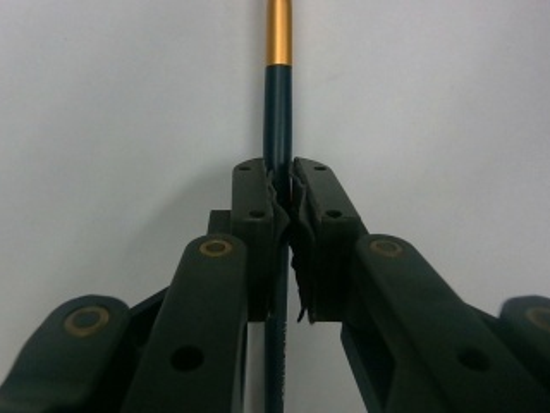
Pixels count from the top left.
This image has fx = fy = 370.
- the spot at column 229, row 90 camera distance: 0.113m
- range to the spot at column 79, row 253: 0.105m
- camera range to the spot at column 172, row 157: 0.110m
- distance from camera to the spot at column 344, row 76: 0.120m
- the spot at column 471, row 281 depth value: 0.129m
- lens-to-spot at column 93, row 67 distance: 0.106m
